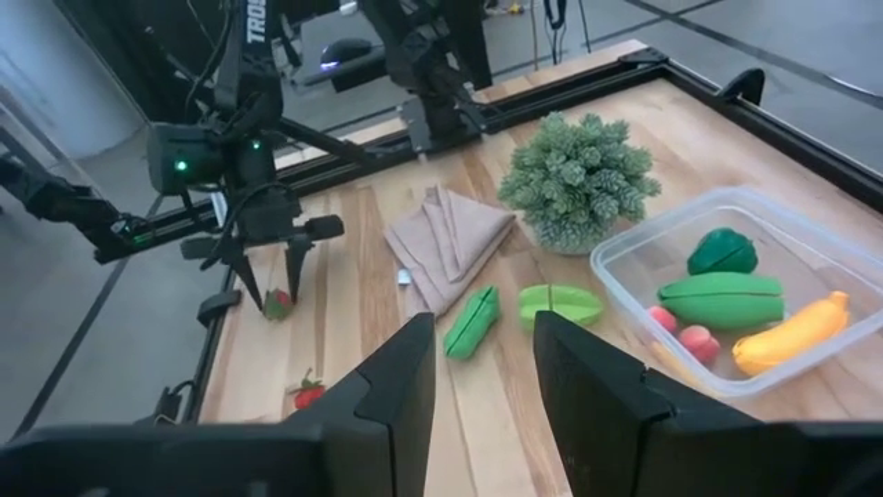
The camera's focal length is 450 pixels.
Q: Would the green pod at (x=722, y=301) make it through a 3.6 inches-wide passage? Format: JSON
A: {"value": true}
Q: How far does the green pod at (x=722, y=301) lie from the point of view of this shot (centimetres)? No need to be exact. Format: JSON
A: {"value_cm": 37}
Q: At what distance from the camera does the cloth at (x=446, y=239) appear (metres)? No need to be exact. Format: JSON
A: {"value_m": 0.55}
